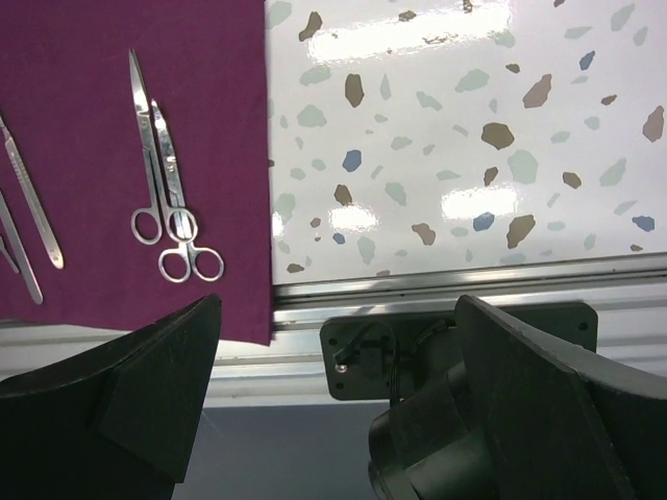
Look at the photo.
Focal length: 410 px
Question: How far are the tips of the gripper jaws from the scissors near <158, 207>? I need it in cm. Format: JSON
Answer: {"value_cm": 21.6}

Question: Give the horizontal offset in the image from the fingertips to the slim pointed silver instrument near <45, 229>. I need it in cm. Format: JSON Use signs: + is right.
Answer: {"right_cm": -23.7}

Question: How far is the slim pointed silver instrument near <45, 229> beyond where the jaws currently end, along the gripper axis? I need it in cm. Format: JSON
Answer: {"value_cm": 14.3}

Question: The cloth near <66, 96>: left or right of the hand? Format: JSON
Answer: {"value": "left"}

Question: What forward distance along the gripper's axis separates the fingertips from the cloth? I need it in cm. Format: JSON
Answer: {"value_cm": 19.2}

